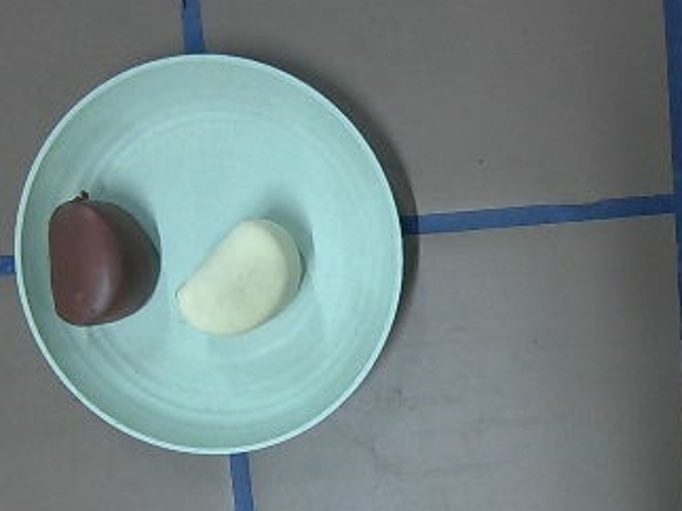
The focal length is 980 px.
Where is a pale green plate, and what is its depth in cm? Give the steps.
Position in the image: (201, 144)
Opposite edges: (192, 55), (225, 451)
Apparent size = √((225 - 192)² + (451 - 55)²) = 397 px
Real size ≈ 20.0 cm
Distance from the camera = focal length · real size / apparent size = 980 · 20.0 / 397 = 49.4 cm
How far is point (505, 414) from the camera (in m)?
0.51
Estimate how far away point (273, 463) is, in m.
0.53
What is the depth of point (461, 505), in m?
0.52
